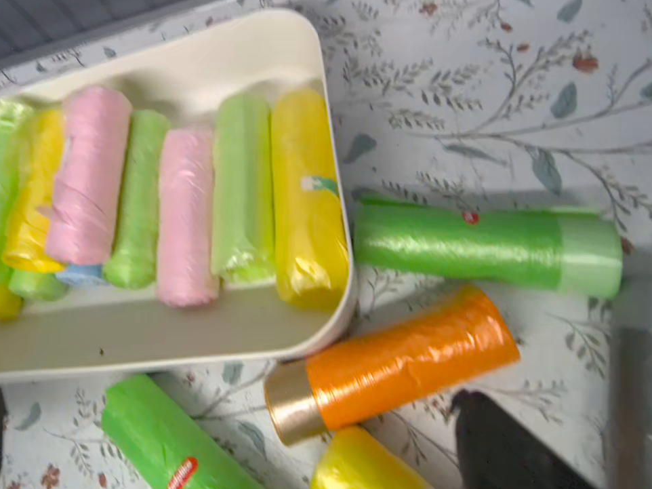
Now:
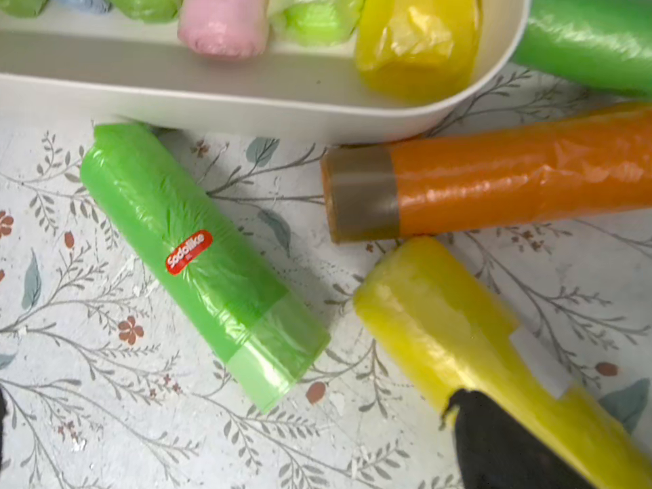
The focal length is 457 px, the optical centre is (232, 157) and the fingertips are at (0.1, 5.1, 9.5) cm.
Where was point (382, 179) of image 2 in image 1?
[302, 390]
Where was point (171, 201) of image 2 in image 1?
[165, 437]
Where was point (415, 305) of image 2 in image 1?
out of view
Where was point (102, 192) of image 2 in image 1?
[118, 438]
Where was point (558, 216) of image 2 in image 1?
[435, 389]
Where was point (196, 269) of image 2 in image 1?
out of view
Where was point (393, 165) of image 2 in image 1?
[308, 377]
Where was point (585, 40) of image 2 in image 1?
[422, 249]
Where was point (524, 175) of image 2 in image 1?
[395, 366]
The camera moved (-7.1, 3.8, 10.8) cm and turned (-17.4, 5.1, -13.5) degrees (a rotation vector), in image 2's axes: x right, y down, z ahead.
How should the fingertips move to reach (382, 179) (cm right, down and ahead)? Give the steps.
In image 1: (302, 390)
Lens distortion: small
Corrected for the turn = (302, 390) rotated by (17.4, -5.1, 13.5) degrees = (221, 239)
Disparity in x = 221 − 382 = -161 px
Pixels from centre = 221 − 232 = -11 px
Depth = (focal length × move right − pixels from centre × move ahead) / disparity = (457 × (-7.1) − (-11) × 10.8) / (-161) = (-3244.7 − (-118.8)) / (-161) = -3125.9 / (-161) = 19.4 cm
Right of the camera = (x − centre x) × depth / focal length = (382 − 232) × 19.4 / 457 = 6.4 cm
Down from the camera = (y − centre y) × depth / focal length = (179 − 157) × 19.4 / 457 = 0.9 cm
Offset = (right, down, depth) − fingertips = (6.4, 0.9, 19.4) − (0.1, 5.1, 9.5) = (6.3, -4.2, 9.9) cm
Between the fingers? no
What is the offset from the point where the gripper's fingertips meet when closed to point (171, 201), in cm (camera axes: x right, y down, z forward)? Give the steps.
In image 1: (165, 437)
Lens distortion: small
Corrected for the turn = (165, 437) rotated by (17.4, -5.1, 13.5) degrees = (91, 252)
Disparity in x = 91 − 171 = -80 px
Pixels from centre = 91 − 232 = -141 px
Depth = (focal length × move right − pixels from centre × move ahead) / disparity = (457 × (-7.1) − (-141) × 10.8) / (-80) = (-3244.7 − (-1522.8)) / (-80) = -1721.9 / (-80) = 21.5 cm
Right of the camera ≈ -2.9 cm
Down from the camera ≈ 1.9 cm
Offset = (right, down, depth) − fingertips = (-2.9, 1.9, 21.5) − (0.1, 5.1, 9.5) = (-3.0, -3.2, 12.0) cm
Between the fingers? no
